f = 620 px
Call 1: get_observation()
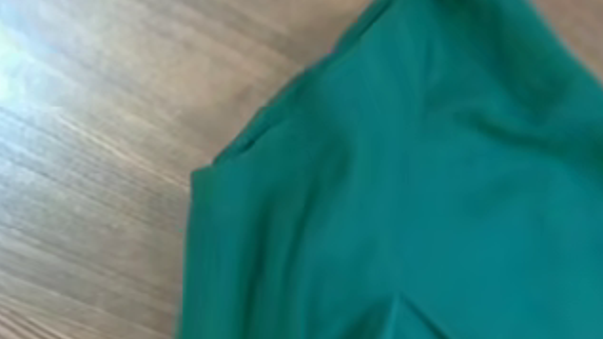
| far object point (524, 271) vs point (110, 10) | Point (524, 271) |
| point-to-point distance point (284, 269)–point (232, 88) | 0.141 metres |
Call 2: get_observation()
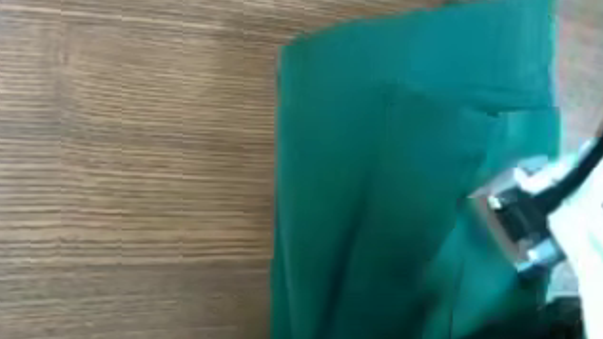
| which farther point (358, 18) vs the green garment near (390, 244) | Point (358, 18) |
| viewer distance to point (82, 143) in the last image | 0.264 metres |
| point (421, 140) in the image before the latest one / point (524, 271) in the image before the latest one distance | 0.148 metres |
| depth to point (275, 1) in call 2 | 0.305 metres |
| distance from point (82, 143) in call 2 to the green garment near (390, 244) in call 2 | 0.142 metres |
